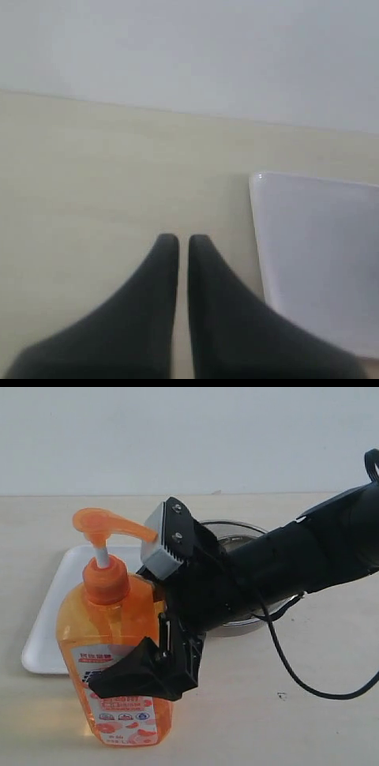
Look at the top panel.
(1) What's the range from the camera to the tray at pixel (340, 260)?
Solution: Around 40.6 cm.
(2) Of the two, the surface at (353, 247) and the surface at (156, 72), which one is farther back?
Solution: The surface at (156, 72) is further.
(3) Is the surface at (250, 53) more remote from the camera than the surface at (84, 183)? True or false?
Solution: True.
(4) What is the distance between the tray at pixel (340, 260) and the surface at (101, 179), measured point to point?
Solution: approx 28.9 cm
(5) Could you tell me how far apart the surface at (156, 72) and the surface at (311, 242) really are?
Solution: I'd say 36.4 cm.
(6) 20 cm: is the surface at (311, 242) farther than that from the camera? True or false?
Solution: True.
